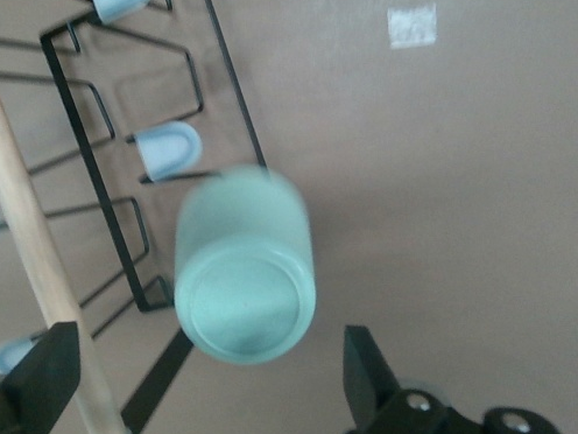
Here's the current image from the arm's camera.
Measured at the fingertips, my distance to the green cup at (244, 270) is 3.3 centimetres.
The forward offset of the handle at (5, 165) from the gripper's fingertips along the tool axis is 1.2 centimetres.
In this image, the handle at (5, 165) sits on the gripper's left.
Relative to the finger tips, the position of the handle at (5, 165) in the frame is higher.
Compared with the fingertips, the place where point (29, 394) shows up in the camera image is lower.
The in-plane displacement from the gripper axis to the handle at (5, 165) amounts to 7.9 centimetres to the left and 6.1 centimetres up.
